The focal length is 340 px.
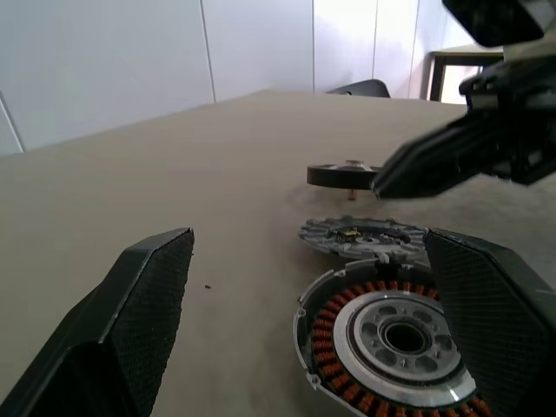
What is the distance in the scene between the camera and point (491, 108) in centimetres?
18.1

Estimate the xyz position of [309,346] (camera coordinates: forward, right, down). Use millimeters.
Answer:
(142, 13, 56)

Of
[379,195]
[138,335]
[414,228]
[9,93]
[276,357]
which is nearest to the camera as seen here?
[138,335]

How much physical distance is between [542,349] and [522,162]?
0.545 feet

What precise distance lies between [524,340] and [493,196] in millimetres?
269

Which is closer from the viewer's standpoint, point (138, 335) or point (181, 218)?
point (138, 335)

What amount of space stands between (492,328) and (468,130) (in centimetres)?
14.2

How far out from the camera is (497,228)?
0.246 m

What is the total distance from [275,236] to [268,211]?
41 mm

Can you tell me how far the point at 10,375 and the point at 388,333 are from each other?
0.175 m

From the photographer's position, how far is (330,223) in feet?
0.805

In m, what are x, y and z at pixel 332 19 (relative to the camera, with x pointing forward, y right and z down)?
(1.000, 0.162, -0.576)

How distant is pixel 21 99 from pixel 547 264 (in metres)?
0.657

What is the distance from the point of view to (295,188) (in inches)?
12.93

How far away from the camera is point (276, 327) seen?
0.178 m

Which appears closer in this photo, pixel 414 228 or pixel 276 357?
pixel 276 357

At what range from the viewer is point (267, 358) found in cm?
16.1

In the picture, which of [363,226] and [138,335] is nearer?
[138,335]

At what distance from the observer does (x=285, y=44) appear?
0.890m

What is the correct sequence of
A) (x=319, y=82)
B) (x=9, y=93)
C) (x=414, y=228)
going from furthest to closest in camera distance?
(x=319, y=82), (x=9, y=93), (x=414, y=228)

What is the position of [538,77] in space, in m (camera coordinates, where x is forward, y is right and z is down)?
(0.163, 0.127, -0.066)

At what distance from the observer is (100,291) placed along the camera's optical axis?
0.066 metres

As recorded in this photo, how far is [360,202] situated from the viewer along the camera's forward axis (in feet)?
0.963
